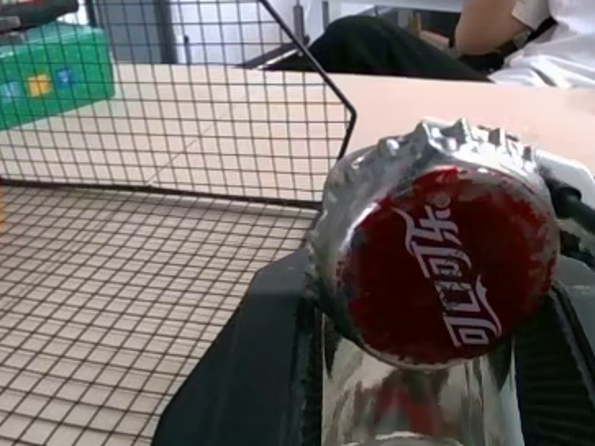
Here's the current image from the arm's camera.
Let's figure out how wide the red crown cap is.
Somewhere near 27 millimetres.
